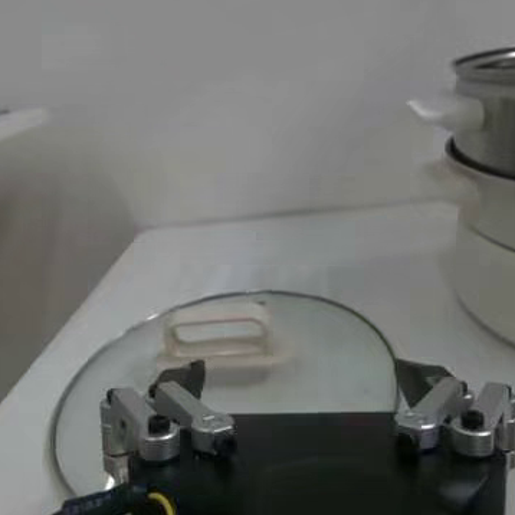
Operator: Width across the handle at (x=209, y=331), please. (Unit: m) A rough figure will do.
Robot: 0.04
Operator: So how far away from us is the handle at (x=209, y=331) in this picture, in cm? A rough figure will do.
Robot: 39
